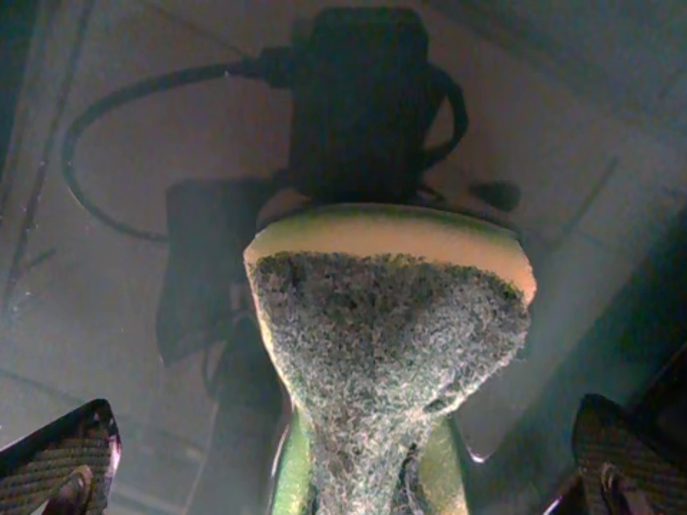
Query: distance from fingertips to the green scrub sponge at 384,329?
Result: Something like 2.5cm.
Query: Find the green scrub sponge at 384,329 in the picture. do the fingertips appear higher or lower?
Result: In the picture, the fingertips appear lower than the green scrub sponge at 384,329.
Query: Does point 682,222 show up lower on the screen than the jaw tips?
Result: No.
